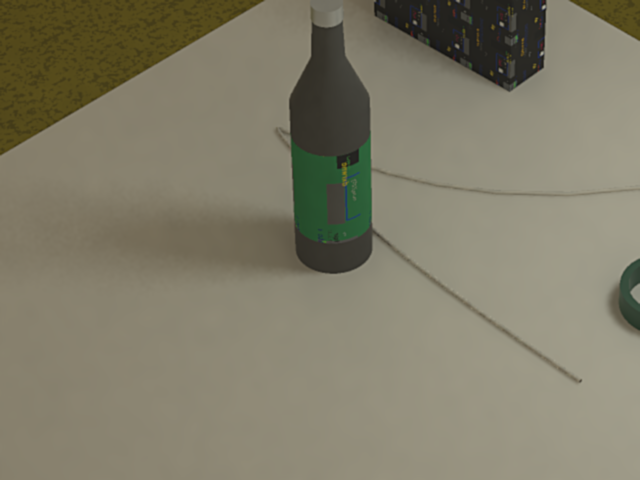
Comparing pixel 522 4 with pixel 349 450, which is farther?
pixel 522 4

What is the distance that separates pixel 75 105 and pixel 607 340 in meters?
1.917

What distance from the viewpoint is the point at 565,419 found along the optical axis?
2.362 metres

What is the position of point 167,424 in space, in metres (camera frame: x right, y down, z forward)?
(-0.140, 0.169, 2.370)

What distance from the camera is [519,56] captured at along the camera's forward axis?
269.2 centimetres

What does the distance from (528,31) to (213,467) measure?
0.632 m

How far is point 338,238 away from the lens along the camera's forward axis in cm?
248.3

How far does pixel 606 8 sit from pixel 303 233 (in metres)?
1.967

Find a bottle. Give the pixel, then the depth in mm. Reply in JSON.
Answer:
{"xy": [331, 152], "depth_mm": 2409}

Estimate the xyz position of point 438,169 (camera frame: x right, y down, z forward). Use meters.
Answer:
(0.120, -0.072, 2.624)

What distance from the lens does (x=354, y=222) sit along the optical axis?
8.125 ft

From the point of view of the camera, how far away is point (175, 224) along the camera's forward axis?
2573mm

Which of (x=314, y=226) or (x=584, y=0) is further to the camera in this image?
(x=584, y=0)

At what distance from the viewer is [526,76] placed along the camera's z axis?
2.721 meters

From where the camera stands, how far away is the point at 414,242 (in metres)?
2.544

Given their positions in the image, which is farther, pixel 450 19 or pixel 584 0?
pixel 584 0

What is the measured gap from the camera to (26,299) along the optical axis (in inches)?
98.36

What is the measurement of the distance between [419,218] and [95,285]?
1.079 ft
